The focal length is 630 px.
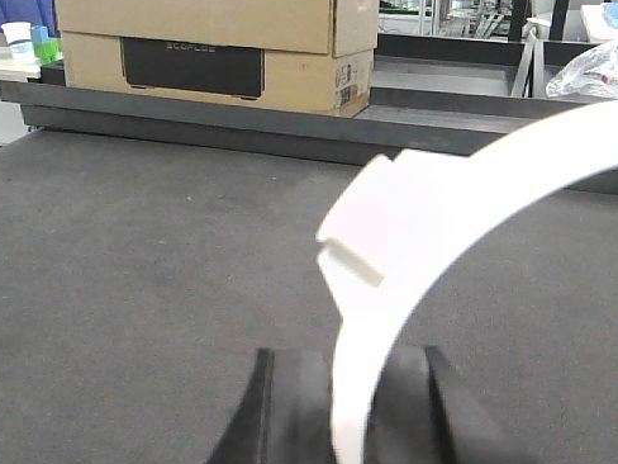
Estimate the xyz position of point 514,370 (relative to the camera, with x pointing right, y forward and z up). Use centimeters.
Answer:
(18.5, 55.7, -12.5)

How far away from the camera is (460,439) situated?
0.271 feet

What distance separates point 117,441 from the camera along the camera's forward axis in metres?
0.503

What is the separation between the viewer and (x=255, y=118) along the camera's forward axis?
952 mm

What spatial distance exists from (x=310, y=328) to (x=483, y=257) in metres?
0.233

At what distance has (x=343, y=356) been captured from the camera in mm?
95

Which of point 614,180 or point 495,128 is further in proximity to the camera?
point 495,128

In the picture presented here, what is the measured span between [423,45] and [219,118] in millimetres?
894

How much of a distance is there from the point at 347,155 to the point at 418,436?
0.865m

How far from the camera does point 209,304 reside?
655 millimetres

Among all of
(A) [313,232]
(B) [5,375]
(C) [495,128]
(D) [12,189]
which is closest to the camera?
(B) [5,375]

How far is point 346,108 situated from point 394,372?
92.8 centimetres

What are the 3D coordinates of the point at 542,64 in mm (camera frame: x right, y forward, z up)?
(561, 1478, 403)

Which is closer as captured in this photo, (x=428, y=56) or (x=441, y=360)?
(x=441, y=360)

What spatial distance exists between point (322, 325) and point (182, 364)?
136 millimetres

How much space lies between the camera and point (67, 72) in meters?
1.051

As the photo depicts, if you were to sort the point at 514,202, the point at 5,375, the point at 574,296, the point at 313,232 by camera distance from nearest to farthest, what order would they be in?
1. the point at 514,202
2. the point at 5,375
3. the point at 574,296
4. the point at 313,232

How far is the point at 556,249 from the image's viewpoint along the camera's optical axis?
28.68 inches

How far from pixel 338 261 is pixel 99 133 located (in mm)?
1040

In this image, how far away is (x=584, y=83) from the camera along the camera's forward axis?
1415 mm

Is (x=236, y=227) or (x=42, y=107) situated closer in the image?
(x=236, y=227)

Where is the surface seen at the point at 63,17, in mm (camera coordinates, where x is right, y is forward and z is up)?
(-382, 1012, 337)

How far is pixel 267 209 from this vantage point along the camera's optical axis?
32.76 inches
